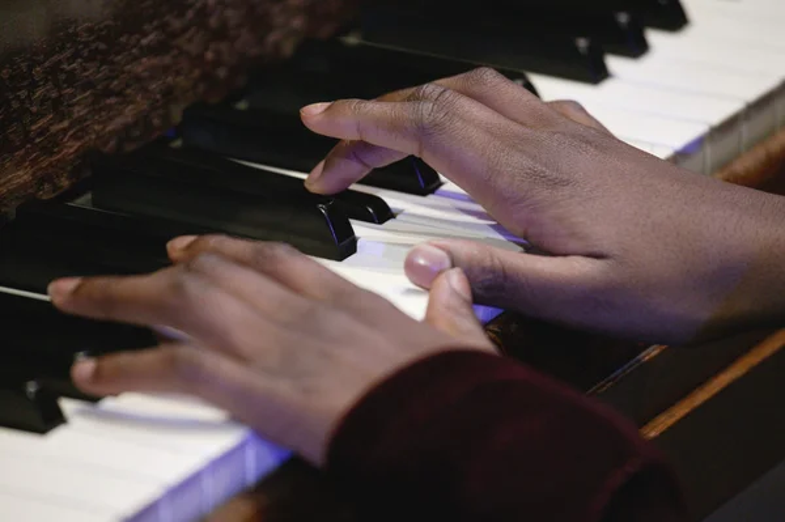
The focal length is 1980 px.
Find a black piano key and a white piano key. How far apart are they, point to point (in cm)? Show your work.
Black piano key: pixel (351, 76), depth: about 66.9 cm
White piano key: pixel (424, 212), depth: about 59.4 cm
Offset in the image plane: about 5.3 cm
Depth offset = 66.9 - 59.4 = 7.5 cm
Distance = sqrt(offset in the image plane^2 + depth offset^2) = sqrt(5.3^2 + 7.5^2) = 9.2 cm
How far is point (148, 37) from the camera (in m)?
0.622
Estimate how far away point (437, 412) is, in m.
0.480
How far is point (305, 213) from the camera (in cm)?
57.1
